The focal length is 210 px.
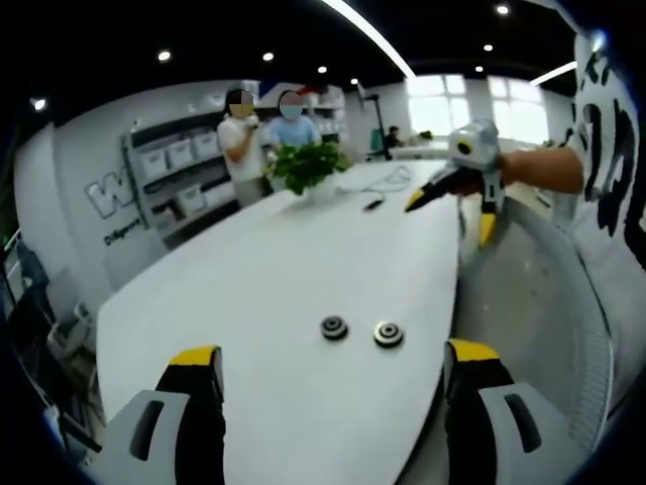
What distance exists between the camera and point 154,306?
0.482 m

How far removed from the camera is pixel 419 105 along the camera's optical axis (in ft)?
13.093

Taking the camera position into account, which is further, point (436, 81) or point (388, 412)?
point (436, 81)

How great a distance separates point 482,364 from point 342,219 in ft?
2.312

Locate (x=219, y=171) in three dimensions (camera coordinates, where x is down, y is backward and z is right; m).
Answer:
(-1.058, -2.555, -1.526)

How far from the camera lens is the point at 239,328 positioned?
0.373m

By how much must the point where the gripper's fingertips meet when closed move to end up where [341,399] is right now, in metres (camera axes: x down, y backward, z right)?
(0.136, -0.110, 0.011)

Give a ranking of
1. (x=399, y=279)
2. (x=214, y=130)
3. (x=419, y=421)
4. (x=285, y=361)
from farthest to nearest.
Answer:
1. (x=214, y=130)
2. (x=399, y=279)
3. (x=285, y=361)
4. (x=419, y=421)

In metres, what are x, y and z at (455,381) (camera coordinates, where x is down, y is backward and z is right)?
(0.058, -0.068, 0.055)

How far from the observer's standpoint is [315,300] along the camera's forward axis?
1.356 feet

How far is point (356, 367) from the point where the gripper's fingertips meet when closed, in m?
0.189

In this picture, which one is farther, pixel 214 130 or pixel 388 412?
pixel 214 130

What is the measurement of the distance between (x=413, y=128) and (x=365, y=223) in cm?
500.4

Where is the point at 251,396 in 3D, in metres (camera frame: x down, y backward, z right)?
(0.214, -0.241, -0.113)

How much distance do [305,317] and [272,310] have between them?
7.8 centimetres

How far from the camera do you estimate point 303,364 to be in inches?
11.28

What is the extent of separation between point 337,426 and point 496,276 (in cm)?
33.2

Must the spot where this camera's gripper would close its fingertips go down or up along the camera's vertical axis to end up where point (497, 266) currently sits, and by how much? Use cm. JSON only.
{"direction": "up", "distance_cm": 2.7}

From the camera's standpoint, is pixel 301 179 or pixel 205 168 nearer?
pixel 301 179

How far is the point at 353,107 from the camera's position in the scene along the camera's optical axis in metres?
4.645

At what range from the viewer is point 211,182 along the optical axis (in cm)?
249.7

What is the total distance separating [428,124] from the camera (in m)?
4.094

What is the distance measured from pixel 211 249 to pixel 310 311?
618 mm

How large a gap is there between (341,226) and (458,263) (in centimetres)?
39.7

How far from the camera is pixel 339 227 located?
2.291 ft

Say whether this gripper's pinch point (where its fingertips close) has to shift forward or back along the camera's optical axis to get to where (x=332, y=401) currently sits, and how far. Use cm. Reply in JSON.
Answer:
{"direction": "forward", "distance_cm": 11.0}

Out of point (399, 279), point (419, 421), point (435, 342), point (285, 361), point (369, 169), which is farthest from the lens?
point (369, 169)
